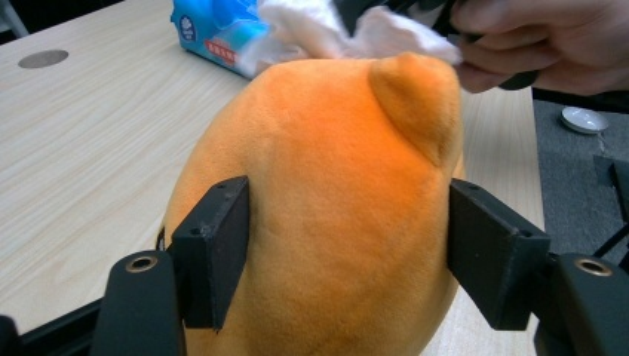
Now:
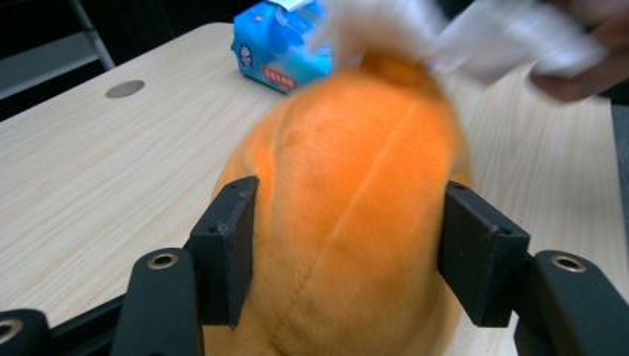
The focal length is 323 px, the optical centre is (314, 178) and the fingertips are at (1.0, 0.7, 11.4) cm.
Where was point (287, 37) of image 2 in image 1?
[231, 9]
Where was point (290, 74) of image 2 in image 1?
[235, 49]
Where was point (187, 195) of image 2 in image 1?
[122, 173]
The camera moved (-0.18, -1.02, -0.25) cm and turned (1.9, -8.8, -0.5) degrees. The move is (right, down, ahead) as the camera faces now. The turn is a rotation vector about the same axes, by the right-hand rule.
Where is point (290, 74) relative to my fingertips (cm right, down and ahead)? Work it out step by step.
In image 1: (235, 49)
Lens distortion: small, but there's too little parallax to triangulate reliably
Estimated depth: about 32.5 cm
Right of the camera = (x - centre x) * depth / focal length = (290 - 314) * 32.5 / 323 = -2.4 cm
Down from the camera = (y - centre y) * depth / focal length = (74 - 178) * 32.5 / 323 = -10.5 cm
From the fingertips = (right, down, depth) - fingertips = (-2.4, -10.5, 32.5) - (1.0, 0.7, 11.4) = (-3.4, -11.2, 21.1) cm
Between the fingers? no
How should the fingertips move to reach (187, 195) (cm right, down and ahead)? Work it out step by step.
In image 1: (122, 173)
Lens distortion: small, but there's too little parallax to triangulate reliably
Estimated depth: about 25.9 cm
Right of the camera = (x - centre x) * depth / focal length = (187 - 314) * 25.9 / 323 = -10.2 cm
Down from the camera = (y - centre y) * depth / focal length = (195 - 178) * 25.9 / 323 = 1.4 cm
From the fingertips = (right, down, depth) - fingertips = (-10.2, 1.4, 25.9) - (1.0, 0.7, 11.4) = (-11.2, 0.7, 14.5) cm
Between the fingers? no
